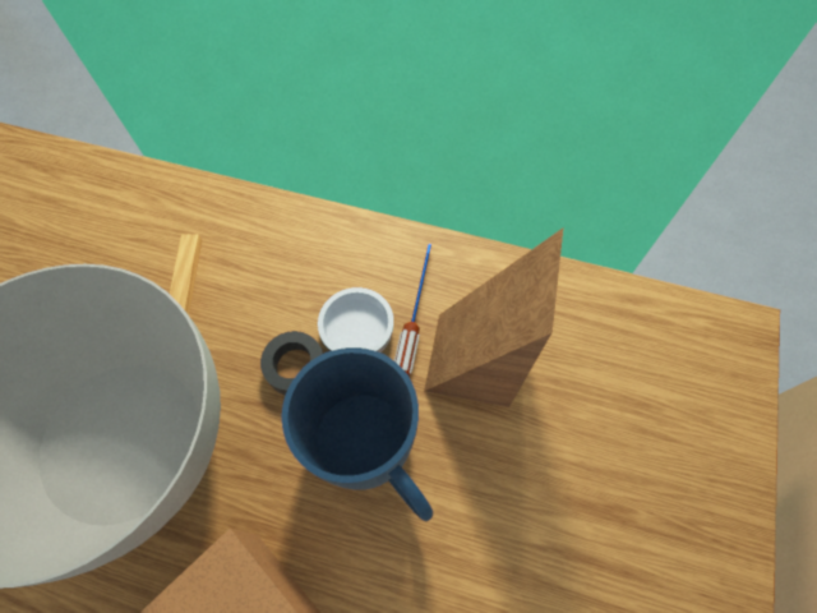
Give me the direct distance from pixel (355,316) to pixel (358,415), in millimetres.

91

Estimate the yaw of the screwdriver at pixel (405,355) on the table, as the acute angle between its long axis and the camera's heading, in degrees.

13

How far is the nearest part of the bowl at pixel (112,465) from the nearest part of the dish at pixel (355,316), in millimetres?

92

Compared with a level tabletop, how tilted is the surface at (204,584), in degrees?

0

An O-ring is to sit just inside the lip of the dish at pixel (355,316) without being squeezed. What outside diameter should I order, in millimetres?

57

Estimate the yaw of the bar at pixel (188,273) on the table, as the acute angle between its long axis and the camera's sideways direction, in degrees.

90

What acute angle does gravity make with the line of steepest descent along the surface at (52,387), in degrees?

37

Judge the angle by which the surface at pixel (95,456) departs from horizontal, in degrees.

0

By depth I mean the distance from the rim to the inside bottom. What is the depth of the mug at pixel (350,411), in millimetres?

86

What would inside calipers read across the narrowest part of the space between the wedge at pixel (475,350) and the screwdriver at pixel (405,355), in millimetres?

15

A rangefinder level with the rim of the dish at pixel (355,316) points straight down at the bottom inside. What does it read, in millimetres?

15

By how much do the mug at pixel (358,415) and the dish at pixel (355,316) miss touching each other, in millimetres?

24

